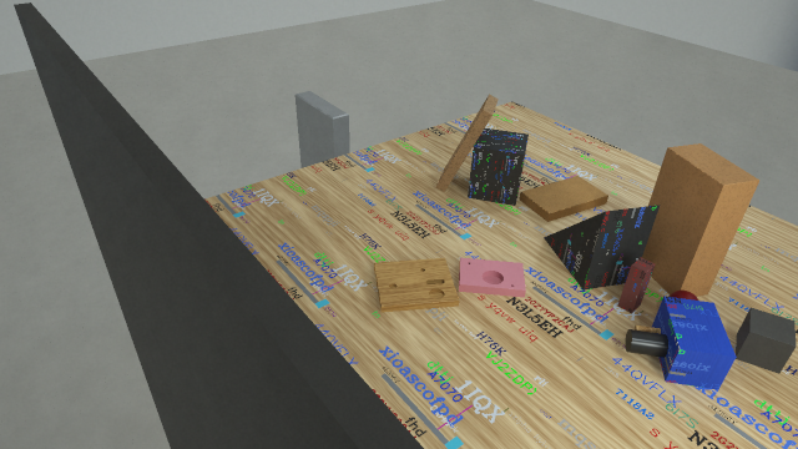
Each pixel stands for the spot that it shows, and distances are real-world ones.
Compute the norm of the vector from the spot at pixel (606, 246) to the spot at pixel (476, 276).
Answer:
19.0 cm.
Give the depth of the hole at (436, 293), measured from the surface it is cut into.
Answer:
0.6 cm.
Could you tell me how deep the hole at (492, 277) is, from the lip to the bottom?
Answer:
1.0 cm.
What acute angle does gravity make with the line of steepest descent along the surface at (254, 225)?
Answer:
90 deg.
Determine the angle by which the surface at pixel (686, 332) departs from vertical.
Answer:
90 deg.
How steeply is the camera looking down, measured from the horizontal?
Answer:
35 deg.
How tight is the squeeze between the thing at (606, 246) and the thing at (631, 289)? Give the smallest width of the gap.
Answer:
2.9 cm.
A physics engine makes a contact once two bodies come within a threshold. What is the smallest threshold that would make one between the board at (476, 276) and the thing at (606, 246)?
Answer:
7.2 cm.
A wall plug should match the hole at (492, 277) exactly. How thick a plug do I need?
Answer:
3.2 cm.
